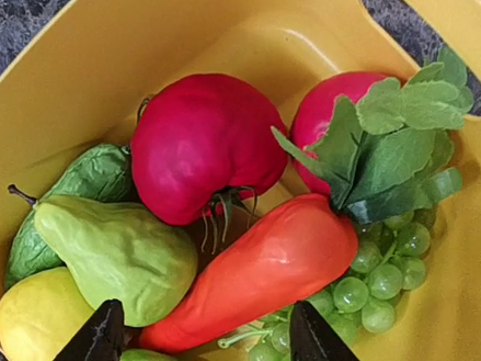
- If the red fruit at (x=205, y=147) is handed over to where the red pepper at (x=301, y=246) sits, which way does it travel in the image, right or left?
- Right.
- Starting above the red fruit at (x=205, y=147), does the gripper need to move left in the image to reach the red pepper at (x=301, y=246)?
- No.
